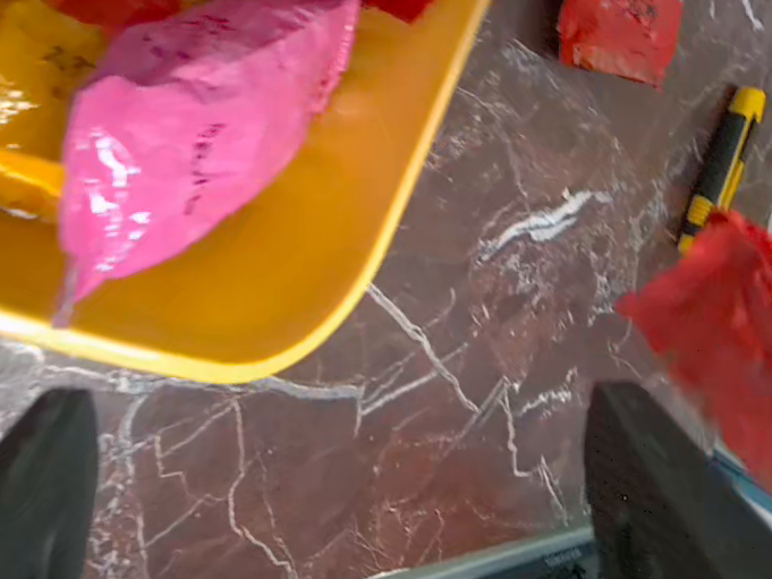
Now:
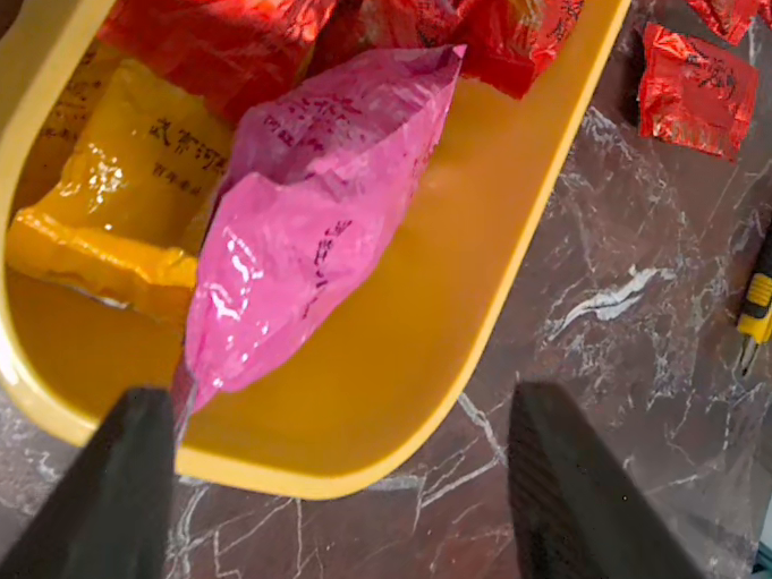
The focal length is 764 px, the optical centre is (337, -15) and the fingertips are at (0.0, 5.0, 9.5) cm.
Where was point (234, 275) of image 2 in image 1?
[106, 170]
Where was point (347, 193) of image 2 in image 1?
[215, 97]
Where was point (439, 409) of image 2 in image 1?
[345, 302]
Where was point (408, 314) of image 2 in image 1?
[318, 224]
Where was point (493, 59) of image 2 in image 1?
out of view
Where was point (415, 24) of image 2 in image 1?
out of view
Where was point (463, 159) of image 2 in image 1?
[369, 84]
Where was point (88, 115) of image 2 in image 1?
out of view
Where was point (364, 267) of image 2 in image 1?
[250, 171]
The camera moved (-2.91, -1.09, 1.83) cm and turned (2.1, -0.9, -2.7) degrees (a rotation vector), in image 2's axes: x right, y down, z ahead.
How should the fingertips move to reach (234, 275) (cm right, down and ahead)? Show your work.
In image 1: (106, 170)
Lens distortion: small
With the camera's turn undone = (106, 170) rotated by (-2.1, 0.9, 2.7) degrees = (108, 188)
Disparity in x = 108 − 234 = -126 px
Pixels from centre = 108 − 337 = -229 px
Depth = (focal length × move right − pixels from centre × move ahead) ÷ disparity = (764 × (-2.91) − (-229) × 1.83) ÷ (-126) = (-2223.24 − (-419.07)) ÷ (-126) = -1804.17 ÷ (-126) = 14.3 cm
Right of the camera ≈ -1.9 cm
Down from the camera ≈ 5.1 cm
From the fingertips = (right, down, depth) − fingertips = (-1.9, 5.1, 14.3) − (0.0, 5.0, 9.5) = (-1.9, 0.1, 4.8) cm
Is that point where the fingertips would close? no
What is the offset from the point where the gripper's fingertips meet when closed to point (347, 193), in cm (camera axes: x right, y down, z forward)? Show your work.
In image 1: (215, 97)
Lens distortion: small
With the camera's turn undone = (215, 97) rotated by (-2.1, 0.9, 2.7) degrees = (221, 120)
Disparity in x = 221 − 347 = -126 px
Pixels from centre = 221 − 337 = -116 px
Depth = (focal length × move right − pixels from centre × move ahead) ÷ disparity = (764 × (-2.91) − (-116) × 1.83) ÷ (-126) = (-2223.24 − (-212.28)) ÷ (-126) = -2010.96 ÷ (-126) = 16.0 cm
Right of the camera ≈ 0.2 cm
Down from the camera ≈ 4.1 cm
From the fingertips = (right, down, depth) − fingertips = (0.2, 4.1, 16.0) − (0.0, 5.0, 9.5) = (0.2, -0.9, 6.5) cm
Is that point where the fingertips would close? no
